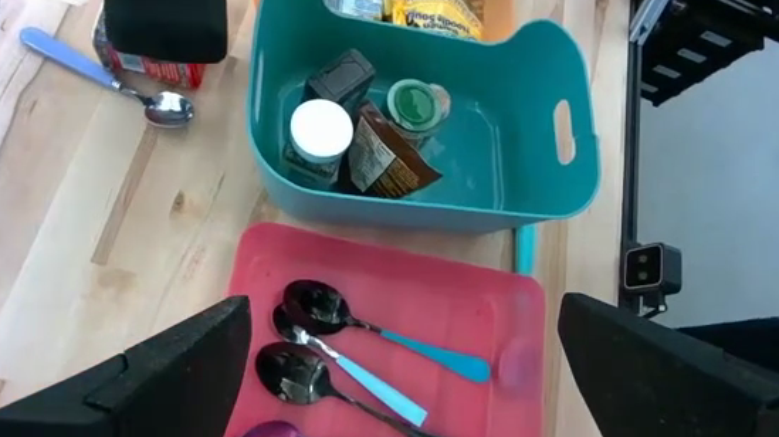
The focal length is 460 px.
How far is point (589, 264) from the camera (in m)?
0.484
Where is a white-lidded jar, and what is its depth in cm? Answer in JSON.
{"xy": [319, 142], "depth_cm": 32.1}
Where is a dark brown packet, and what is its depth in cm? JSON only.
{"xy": [407, 173], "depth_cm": 33.8}
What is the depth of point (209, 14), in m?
0.252
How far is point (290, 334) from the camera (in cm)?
37.8
